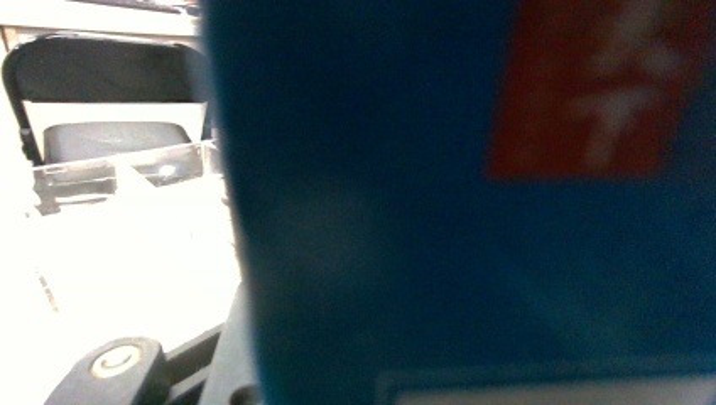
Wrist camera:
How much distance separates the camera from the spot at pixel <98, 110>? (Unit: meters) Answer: 1.209
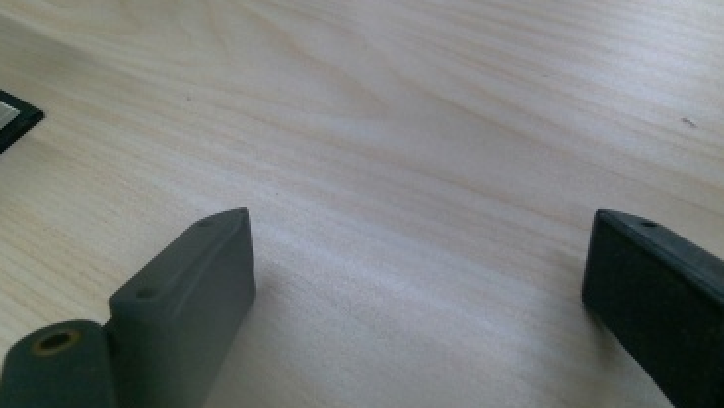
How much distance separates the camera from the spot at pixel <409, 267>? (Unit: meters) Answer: 0.106
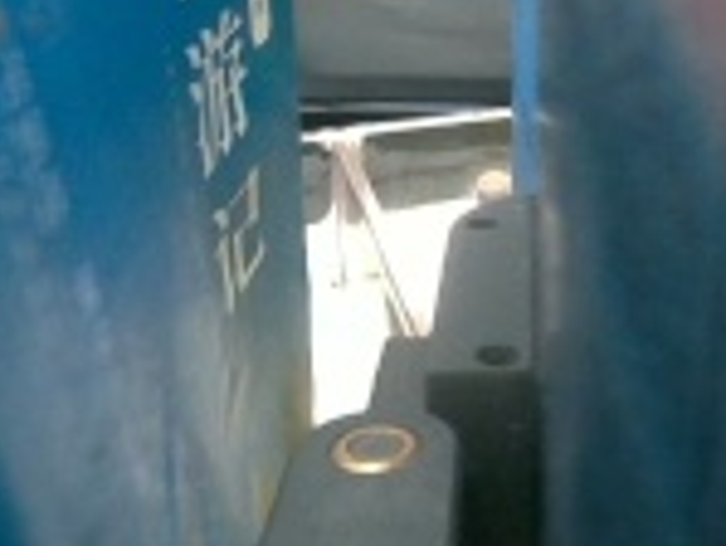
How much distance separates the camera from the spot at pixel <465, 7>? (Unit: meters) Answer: 1.213
